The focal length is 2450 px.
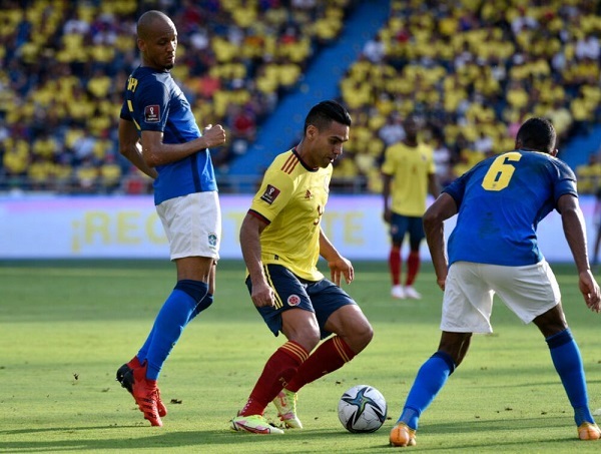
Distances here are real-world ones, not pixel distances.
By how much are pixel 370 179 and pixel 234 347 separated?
100 feet

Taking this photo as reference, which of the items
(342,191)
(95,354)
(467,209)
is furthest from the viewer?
(342,191)

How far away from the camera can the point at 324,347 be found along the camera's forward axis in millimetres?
15109

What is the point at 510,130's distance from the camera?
5834cm

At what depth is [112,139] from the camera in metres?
63.3

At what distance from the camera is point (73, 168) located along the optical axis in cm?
6197

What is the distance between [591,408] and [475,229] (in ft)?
8.91

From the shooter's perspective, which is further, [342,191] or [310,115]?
[342,191]

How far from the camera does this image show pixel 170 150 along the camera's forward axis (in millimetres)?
14805

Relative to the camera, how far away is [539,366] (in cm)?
2041

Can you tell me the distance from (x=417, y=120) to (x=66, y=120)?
102ft

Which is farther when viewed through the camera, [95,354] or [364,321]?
[95,354]

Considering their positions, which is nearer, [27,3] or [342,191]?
[342,191]

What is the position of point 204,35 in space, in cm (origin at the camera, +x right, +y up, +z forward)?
(-270, 540, 6925)

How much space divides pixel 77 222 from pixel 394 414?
3850 centimetres

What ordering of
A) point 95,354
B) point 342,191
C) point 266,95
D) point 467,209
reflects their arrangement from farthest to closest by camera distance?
point 266,95, point 342,191, point 95,354, point 467,209

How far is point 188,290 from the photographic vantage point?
14867mm

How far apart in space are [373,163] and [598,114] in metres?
5.73

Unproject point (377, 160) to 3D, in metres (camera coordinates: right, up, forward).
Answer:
(1.83, 1.58, 58.66)

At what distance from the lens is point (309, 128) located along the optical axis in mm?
14625

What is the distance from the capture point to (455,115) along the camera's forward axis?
197 feet

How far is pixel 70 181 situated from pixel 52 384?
38547mm

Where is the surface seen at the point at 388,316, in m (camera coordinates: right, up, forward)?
(1.06, -1.08, 29.66)
